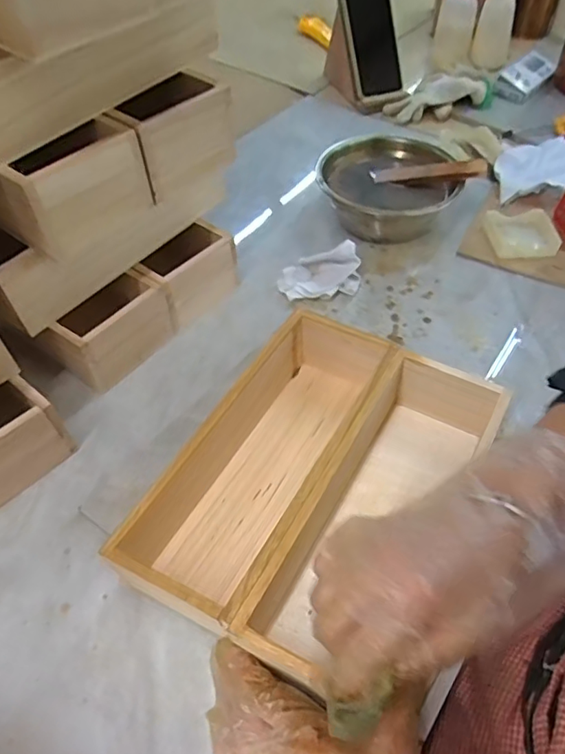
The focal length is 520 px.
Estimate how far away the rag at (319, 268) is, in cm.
57.4
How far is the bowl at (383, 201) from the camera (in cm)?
64.0
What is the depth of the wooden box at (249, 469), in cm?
41.3
